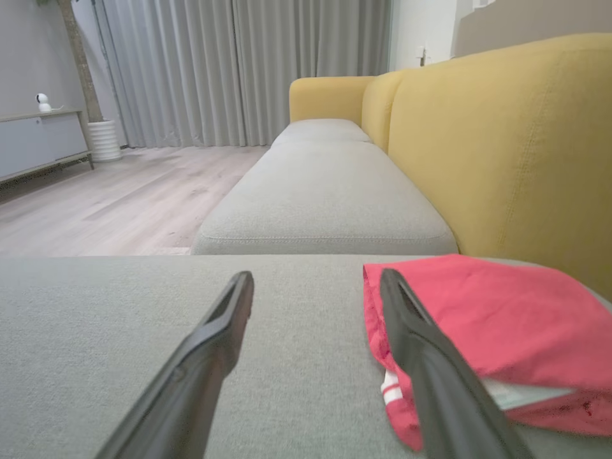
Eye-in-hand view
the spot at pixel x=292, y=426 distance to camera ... 21 centimetres
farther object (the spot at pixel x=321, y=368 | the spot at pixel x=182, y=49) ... the spot at pixel x=182, y=49
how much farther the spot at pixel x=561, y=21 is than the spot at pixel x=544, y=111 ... 34 centimetres
